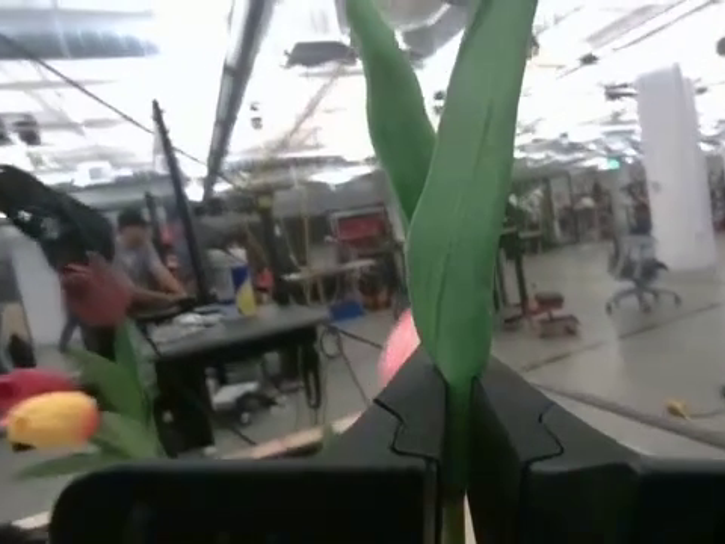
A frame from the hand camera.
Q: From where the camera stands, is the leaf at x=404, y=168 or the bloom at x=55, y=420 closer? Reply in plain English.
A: Between the leaf at x=404, y=168 and the bloom at x=55, y=420, the one closer to the camera is the leaf.
